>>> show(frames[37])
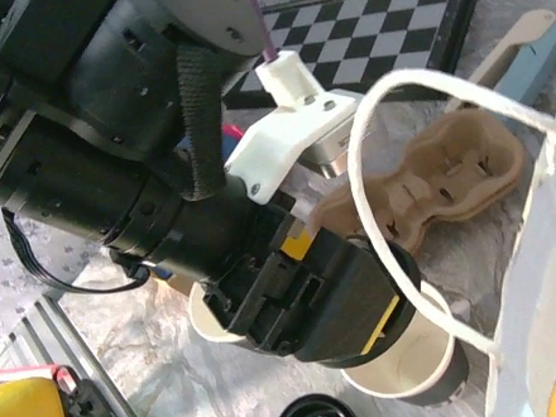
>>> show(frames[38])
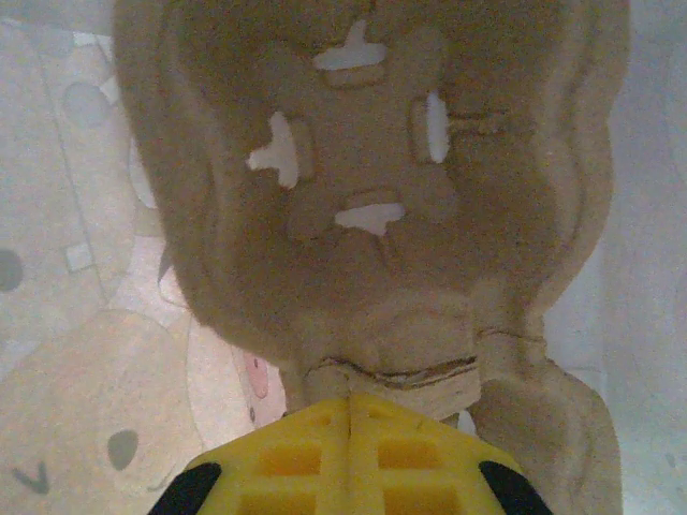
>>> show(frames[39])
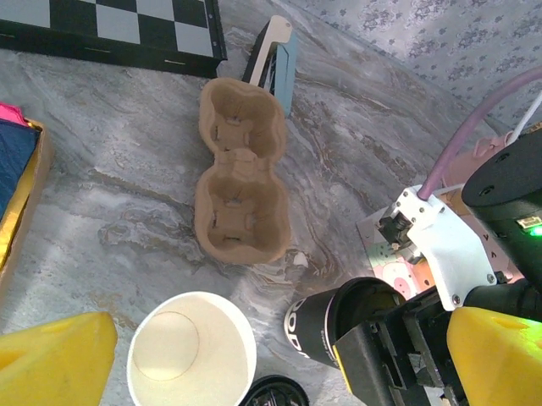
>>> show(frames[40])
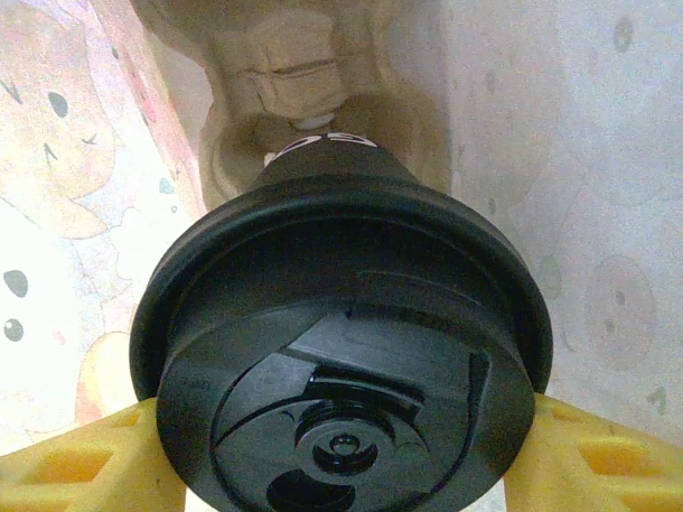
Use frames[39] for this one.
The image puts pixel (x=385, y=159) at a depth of 542 millimeters.
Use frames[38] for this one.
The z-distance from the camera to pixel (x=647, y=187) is 129 millimeters.
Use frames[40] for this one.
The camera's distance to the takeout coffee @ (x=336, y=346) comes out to 66 millimeters.
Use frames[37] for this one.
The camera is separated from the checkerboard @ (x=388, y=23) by 628 millimeters.
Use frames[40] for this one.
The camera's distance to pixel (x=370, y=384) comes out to 69 millimeters.
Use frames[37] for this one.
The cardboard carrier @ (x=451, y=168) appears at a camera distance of 497 millimeters.
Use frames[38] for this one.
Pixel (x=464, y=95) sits 120 millimeters from the camera.
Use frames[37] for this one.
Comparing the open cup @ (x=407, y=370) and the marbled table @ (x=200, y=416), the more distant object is the marbled table.
